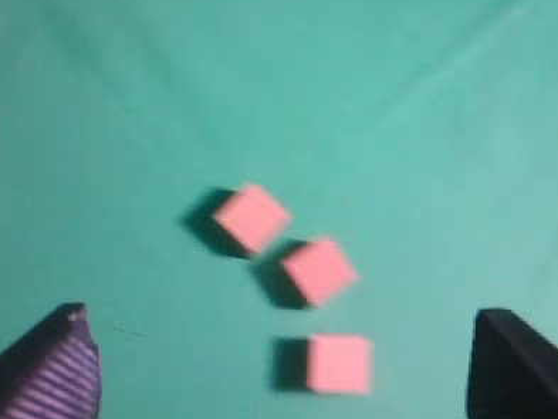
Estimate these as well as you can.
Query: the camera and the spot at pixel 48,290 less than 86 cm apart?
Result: Yes.
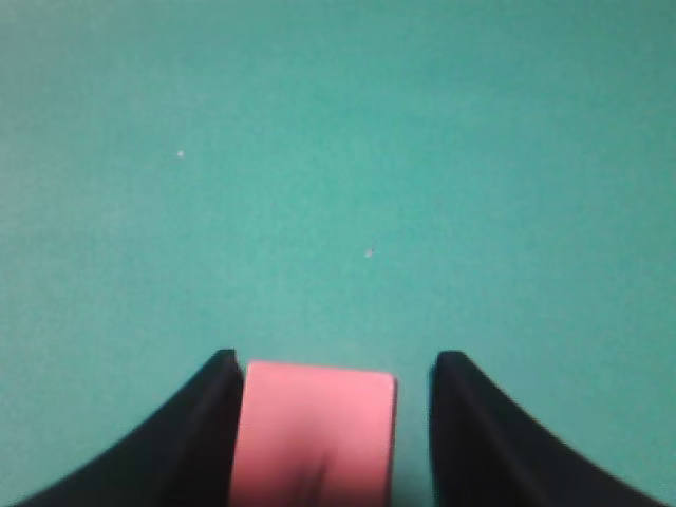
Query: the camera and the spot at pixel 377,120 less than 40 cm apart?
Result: Yes.
